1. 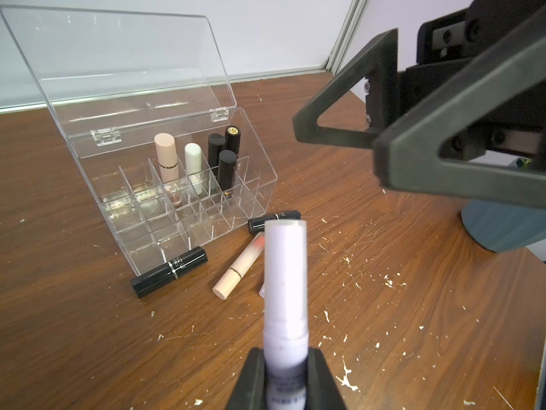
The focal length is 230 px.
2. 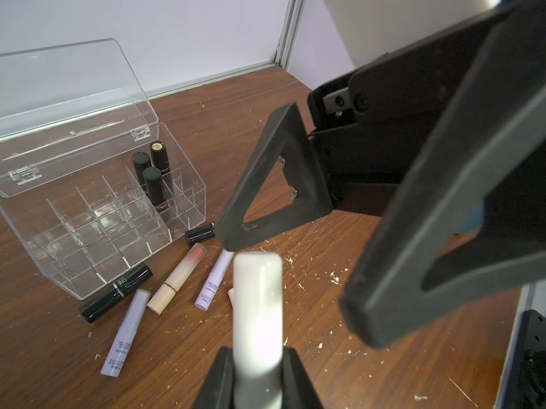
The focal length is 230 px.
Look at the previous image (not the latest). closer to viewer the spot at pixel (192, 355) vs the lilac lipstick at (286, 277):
the lilac lipstick at (286, 277)
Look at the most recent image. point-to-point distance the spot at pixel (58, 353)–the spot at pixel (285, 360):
0.27 meters
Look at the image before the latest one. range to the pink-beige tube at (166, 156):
0.25 meters
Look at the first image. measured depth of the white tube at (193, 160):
0.28 meters
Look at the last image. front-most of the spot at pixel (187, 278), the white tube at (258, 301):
the white tube at (258, 301)
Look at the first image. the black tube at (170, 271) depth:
0.25 meters
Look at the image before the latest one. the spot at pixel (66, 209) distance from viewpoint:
0.28 meters
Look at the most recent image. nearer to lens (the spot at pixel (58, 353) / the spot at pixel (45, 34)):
the spot at pixel (58, 353)
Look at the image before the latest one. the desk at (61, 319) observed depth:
0.22 meters
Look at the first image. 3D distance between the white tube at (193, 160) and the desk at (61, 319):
0.19 meters
